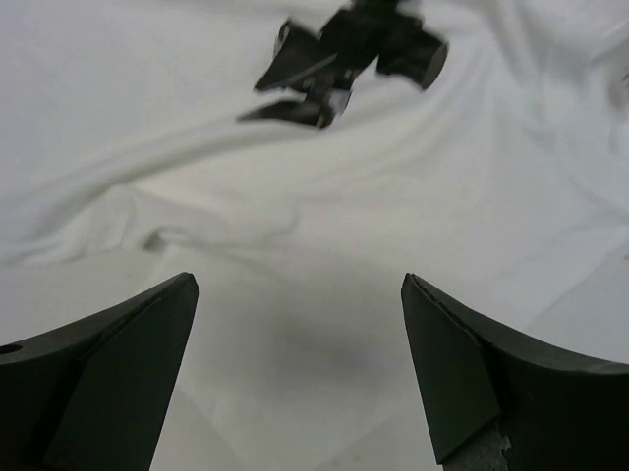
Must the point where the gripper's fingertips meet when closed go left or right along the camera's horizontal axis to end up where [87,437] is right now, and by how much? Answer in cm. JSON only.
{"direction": "left", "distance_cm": 4.1}

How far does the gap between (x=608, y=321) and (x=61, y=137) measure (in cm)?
39.4

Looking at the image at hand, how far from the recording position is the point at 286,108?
25.1cm

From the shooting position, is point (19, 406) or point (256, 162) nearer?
point (19, 406)

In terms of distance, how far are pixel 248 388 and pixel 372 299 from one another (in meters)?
0.110

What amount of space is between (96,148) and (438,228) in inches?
9.27

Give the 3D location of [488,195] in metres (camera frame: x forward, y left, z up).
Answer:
(0.257, -0.117, 0.031)

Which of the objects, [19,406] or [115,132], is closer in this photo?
[19,406]

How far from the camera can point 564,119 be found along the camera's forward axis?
0.820ft

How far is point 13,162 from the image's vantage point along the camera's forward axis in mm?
256

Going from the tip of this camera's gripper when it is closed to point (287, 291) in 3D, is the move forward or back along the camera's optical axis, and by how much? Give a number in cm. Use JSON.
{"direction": "forward", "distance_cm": 11.7}

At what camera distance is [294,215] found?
0.260m

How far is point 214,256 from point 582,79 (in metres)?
0.269

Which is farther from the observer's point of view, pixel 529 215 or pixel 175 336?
pixel 529 215

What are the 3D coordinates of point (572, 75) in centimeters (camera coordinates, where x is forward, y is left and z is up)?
(24.6, -16.7, 10.8)

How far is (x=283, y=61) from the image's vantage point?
24.8 cm

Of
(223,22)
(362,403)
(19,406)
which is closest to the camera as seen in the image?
(19,406)

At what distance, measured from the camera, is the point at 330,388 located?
0.274 m

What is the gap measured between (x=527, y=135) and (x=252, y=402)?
10.39 inches

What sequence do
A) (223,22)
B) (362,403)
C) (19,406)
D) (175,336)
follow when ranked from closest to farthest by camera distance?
(19,406), (175,336), (223,22), (362,403)

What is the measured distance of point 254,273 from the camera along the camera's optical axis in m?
0.264

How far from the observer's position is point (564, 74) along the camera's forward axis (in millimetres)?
246

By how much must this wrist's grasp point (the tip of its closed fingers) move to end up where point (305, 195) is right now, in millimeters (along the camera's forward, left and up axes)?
(109, 0, 47)

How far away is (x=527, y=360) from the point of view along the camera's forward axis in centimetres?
6.9

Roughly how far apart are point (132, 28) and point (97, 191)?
10.8cm

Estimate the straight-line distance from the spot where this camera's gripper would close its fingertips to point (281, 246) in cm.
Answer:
11.5

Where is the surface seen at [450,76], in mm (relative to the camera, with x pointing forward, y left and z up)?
(248, -88, 107)
